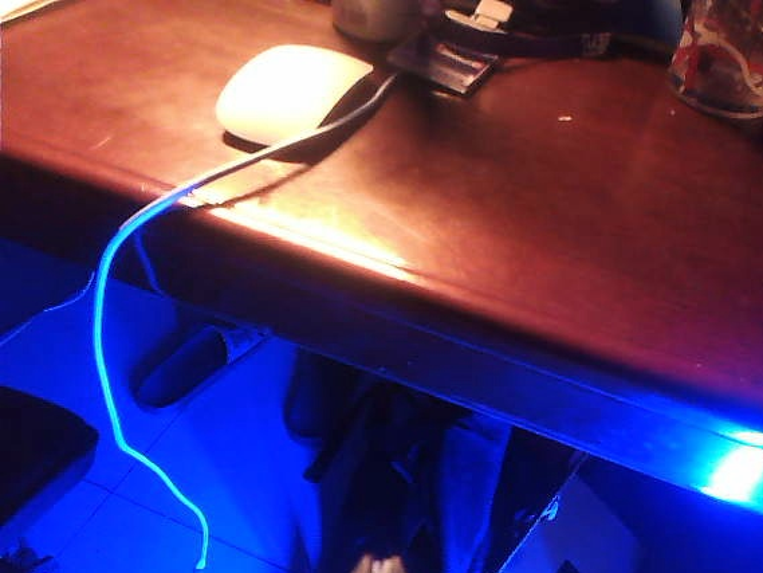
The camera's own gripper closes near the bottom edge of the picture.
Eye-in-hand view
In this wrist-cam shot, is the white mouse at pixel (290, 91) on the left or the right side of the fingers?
left

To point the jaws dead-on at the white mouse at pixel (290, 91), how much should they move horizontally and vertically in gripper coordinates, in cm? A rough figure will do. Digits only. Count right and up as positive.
(-8, 3)

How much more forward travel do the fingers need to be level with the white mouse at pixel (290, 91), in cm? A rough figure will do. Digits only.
29

